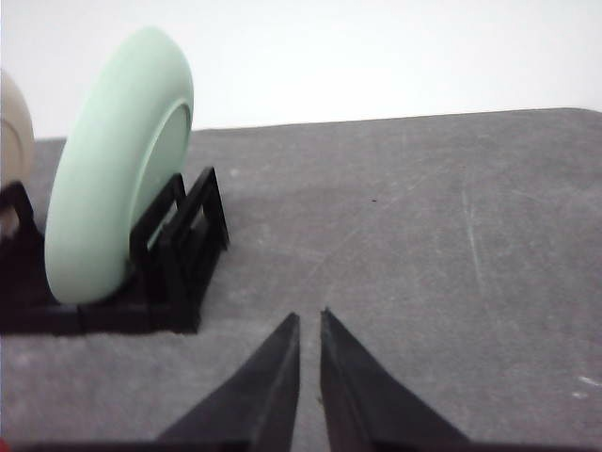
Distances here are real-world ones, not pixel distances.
distance from the spot at [370, 419] to the spot at [418, 206] is roughly 388 mm
distance from the spot at [140, 120] to the spot at [462, 152] is roughly 436 mm
distance from the spot at [310, 47] to the spot at [447, 51] is roughly 210 mm
